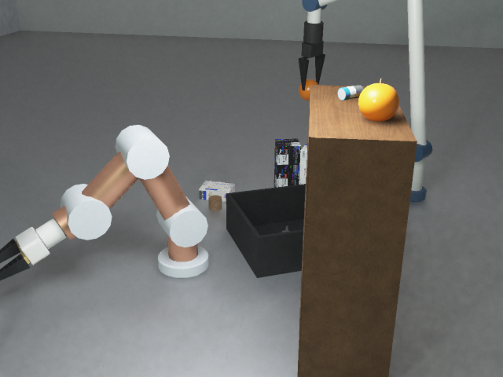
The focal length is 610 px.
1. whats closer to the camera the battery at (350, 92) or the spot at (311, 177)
the spot at (311, 177)
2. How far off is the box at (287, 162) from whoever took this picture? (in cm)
203 centimetres
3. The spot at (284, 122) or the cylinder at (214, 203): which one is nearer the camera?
the cylinder at (214, 203)
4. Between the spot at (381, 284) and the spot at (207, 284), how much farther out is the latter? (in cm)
44 centimetres
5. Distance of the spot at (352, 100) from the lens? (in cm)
127 centimetres
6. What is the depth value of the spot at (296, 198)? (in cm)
190 centimetres
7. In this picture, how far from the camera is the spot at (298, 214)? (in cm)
192 centimetres
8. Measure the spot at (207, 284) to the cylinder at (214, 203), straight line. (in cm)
45 centimetres
